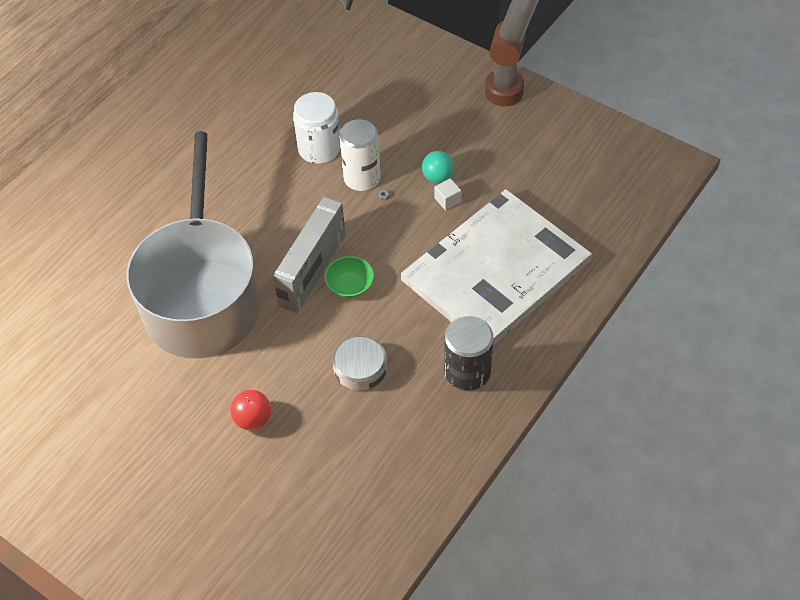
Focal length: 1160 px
(1) How far does the box seen at (497, 265) sit from the can seen at (360, 154)?
Solution: 1.0 feet
(2) Please determine how far apart the bowl seen at (349, 276) and the pot seen at (195, 279) are.
Solution: 0.9 feet
(3) Range to the spot at pixel (711, 201)?
Solution: 10.5 feet
